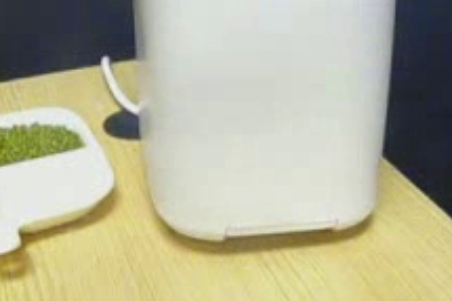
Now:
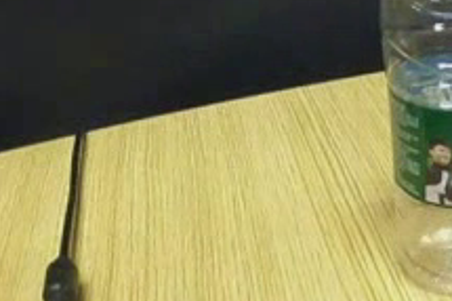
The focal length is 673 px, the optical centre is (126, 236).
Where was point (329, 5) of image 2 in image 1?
out of view
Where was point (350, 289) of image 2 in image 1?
out of view
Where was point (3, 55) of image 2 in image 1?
out of view
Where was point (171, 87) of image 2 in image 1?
out of view
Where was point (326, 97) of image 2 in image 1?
out of view
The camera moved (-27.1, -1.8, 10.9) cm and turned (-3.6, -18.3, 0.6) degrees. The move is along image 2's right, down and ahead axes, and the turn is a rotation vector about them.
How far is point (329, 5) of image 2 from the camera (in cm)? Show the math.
Same point in image 1: out of view, so can't triangulate
Depth by eye: about 53.5 cm
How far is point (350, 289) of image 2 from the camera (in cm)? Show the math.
Same point in image 1: out of view, so can't triangulate
Depth by eye: about 33.3 cm
